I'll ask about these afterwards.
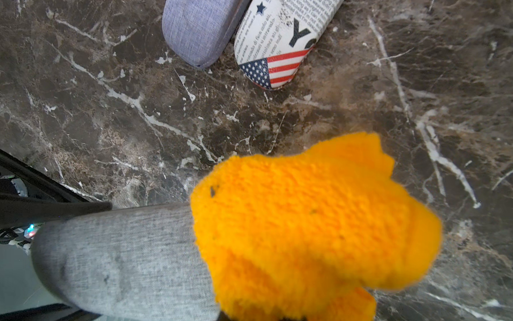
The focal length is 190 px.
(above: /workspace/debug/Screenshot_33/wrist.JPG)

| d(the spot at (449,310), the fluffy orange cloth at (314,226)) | 8.8 inches |
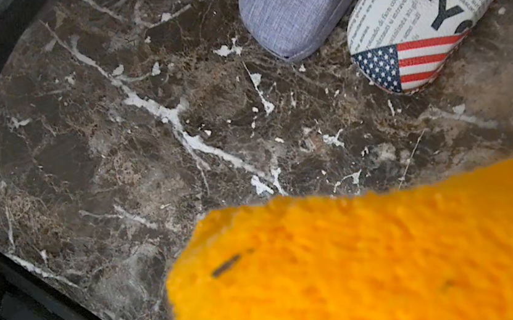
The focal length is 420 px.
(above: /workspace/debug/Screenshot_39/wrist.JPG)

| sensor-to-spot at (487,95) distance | 9.0 inches |
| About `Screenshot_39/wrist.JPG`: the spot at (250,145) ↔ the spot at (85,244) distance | 6.7 inches |
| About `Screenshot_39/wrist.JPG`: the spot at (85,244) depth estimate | 14.9 inches |
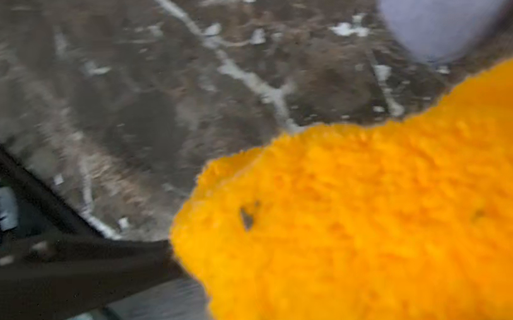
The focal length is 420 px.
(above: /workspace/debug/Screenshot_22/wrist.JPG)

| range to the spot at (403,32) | 8.0 inches |
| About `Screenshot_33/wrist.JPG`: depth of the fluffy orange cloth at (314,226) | 2.4 inches |
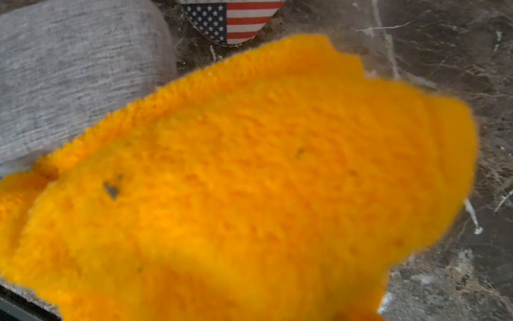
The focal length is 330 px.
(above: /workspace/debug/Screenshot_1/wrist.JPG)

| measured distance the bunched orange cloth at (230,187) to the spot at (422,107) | 2.0 inches |
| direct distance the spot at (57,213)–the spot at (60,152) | 1.3 inches |
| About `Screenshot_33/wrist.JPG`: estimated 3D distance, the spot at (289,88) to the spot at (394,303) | 8.8 inches |
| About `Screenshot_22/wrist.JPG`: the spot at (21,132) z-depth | 17.9 inches |
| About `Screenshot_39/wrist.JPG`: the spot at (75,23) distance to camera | 16.6 inches |
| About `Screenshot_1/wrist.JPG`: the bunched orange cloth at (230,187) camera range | 2.4 inches |
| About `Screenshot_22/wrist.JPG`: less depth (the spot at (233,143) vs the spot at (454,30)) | The spot at (454,30) |
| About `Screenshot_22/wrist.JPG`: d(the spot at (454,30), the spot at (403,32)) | 1.0 inches |
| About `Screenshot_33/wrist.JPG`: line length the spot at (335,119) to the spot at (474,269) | 6.7 inches |
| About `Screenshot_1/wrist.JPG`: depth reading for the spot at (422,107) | 3.2 inches |
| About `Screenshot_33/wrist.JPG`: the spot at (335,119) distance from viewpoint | 7.2 inches |
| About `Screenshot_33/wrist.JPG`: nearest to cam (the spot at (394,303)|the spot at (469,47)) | The spot at (469,47) |
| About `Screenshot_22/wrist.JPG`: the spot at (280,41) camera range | 11.2 inches |
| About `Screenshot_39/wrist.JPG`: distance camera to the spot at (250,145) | 12.1 inches |
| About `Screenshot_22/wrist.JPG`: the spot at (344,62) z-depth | 10.1 inches |
